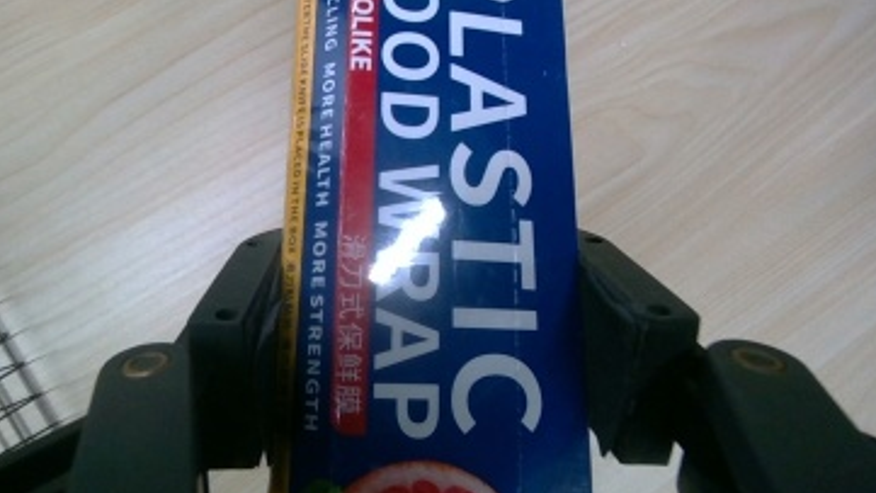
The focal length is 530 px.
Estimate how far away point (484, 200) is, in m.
0.09
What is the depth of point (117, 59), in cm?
21.2
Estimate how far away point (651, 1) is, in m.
0.24
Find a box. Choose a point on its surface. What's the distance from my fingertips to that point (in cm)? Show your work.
Where the fingertips would meet: pixel (413, 268), depth ≈ 11.4 cm
Box: pixel (435, 433), depth ≈ 7.8 cm
Ahead = object depth - fingertip depth = 7.8 - 11.4 = -3.6 cm
Right of the fingertips ≈ 0.0 cm
Down from the fingertips ≈ 2.2 cm
Total distance = sqrt(ahead^2 + right^2 + down^2) = sqrt((-3.6)^2 + 0.0^2 + 2.2^2) = 4.2 cm
